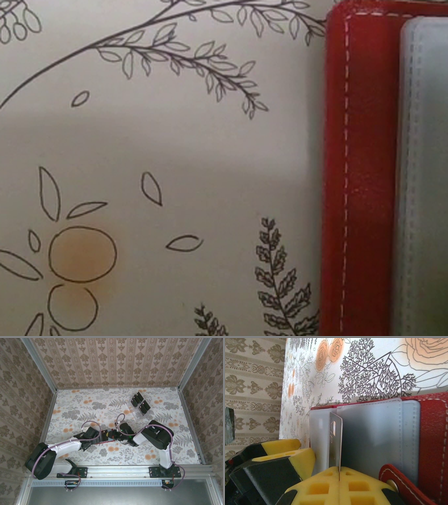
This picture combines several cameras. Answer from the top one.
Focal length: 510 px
jaw tip to the red card holder at [361, 193] distance (centimeters):
3.5
